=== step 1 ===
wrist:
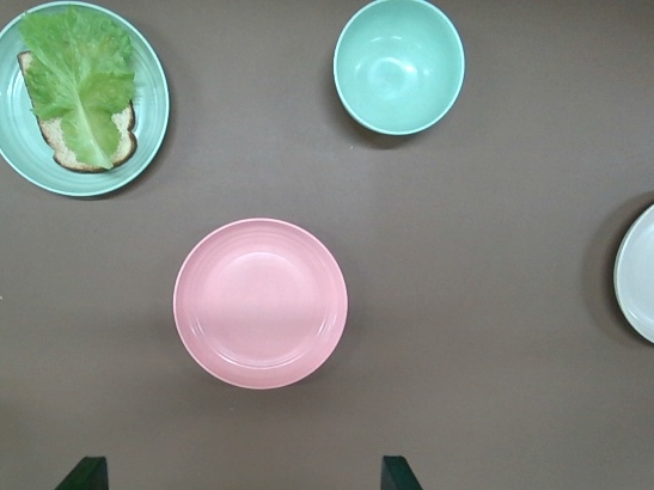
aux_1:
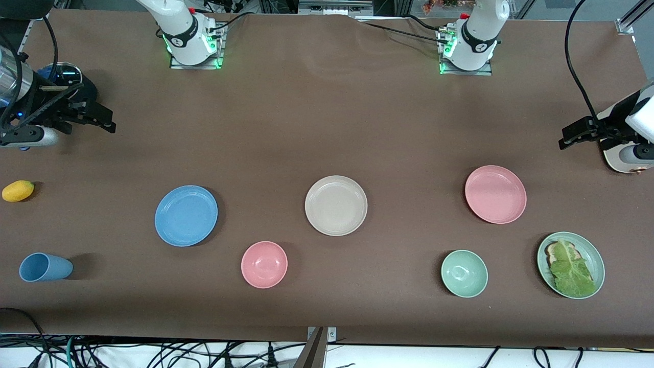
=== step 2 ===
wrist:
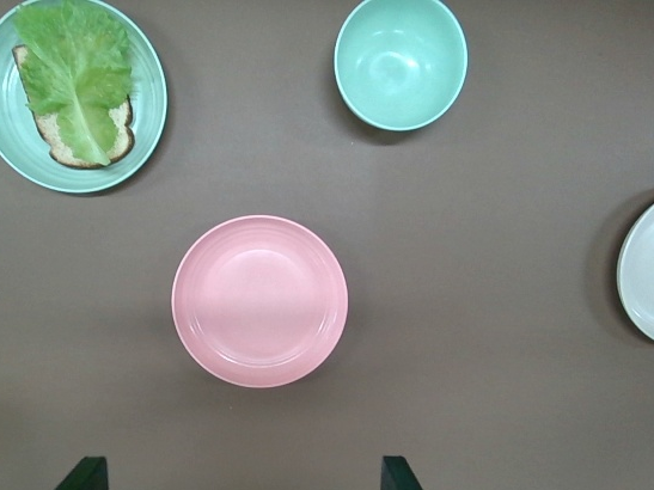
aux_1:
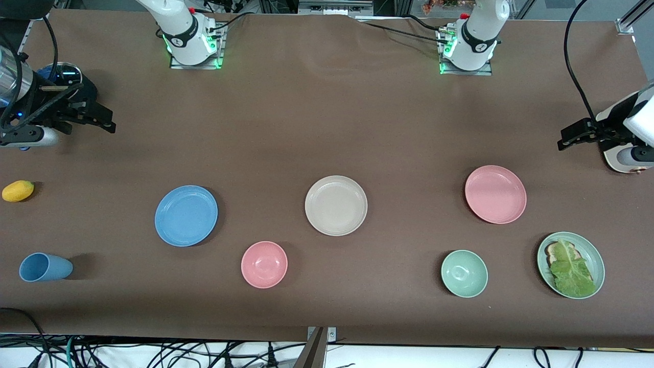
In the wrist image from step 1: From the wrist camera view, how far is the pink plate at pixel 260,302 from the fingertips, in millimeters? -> 391
